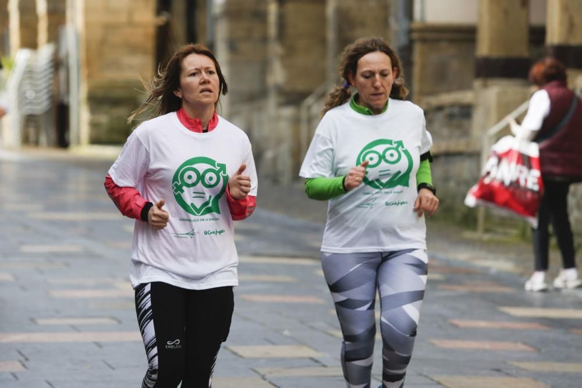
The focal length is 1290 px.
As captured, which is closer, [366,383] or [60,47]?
[366,383]

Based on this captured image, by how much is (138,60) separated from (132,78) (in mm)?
966

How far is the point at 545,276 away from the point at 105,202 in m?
8.65

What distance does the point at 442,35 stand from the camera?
16.6 metres

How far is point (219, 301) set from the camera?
4.39m

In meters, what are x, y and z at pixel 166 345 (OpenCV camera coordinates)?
(-0.42, 0.50, 4.29)

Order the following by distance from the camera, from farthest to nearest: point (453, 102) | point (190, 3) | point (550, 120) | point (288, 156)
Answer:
1. point (190, 3)
2. point (288, 156)
3. point (453, 102)
4. point (550, 120)

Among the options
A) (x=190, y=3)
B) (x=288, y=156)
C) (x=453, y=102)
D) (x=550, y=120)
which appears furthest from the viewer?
(x=190, y=3)

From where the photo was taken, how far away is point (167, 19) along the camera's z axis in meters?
36.3

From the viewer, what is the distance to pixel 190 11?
1473 inches

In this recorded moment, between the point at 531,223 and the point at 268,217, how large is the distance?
6690 mm

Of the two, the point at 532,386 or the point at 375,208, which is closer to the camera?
the point at 375,208

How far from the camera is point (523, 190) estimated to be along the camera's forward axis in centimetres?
933

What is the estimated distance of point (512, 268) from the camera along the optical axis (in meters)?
10.7

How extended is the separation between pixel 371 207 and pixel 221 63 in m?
21.0

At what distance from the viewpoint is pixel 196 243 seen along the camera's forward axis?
4.38 meters

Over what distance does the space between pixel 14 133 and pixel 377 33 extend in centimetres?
2108

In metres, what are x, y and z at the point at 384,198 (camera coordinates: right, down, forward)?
(0.35, 0.02, 4.89)

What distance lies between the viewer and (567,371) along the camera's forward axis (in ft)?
20.9

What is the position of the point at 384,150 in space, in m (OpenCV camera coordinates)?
(0.35, -0.16, 4.86)

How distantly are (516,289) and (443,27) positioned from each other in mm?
7564

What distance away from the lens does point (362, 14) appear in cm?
2027

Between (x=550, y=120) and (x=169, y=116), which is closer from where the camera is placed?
(x=169, y=116)
